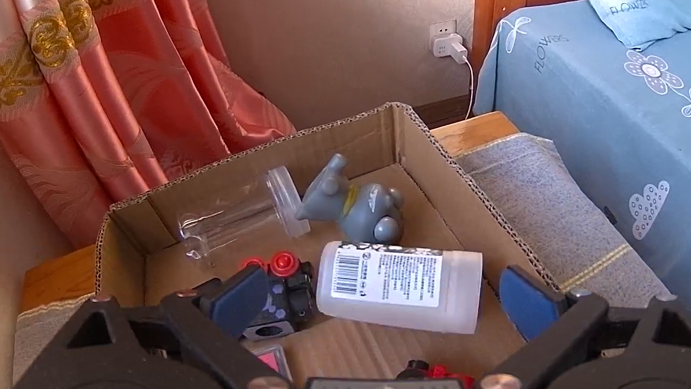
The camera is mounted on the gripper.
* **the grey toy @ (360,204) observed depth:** 25 centimetres
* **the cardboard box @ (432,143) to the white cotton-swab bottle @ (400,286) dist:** 11 centimetres
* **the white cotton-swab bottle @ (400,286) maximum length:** 8 centimetres
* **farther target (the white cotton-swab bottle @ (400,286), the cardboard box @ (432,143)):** The cardboard box
